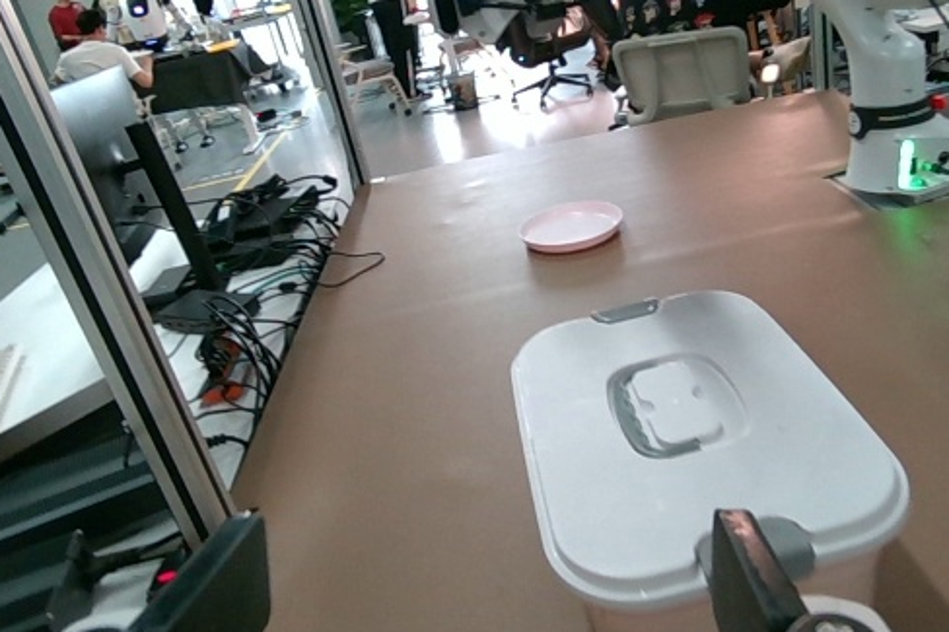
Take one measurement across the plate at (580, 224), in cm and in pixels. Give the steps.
True span ≈ 17.3 cm
Opposite edges: (519, 232), (618, 223)
Span in pixels = √((618 − 519)² + (232 − 223)²) = 99 px
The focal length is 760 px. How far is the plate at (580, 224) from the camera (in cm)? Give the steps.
Distance from the camera = focal length × true span ÷ span in pixels = 760 × 17.3 ÷ 99 = 132.8 cm
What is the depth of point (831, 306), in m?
0.945
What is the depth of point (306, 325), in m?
1.187
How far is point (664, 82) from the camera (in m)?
2.475
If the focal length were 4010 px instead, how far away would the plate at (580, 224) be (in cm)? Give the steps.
Distance from the camera = focal length × true span ÷ span in pixels = 4010 × 17.3 ÷ 99 = 700.7 cm
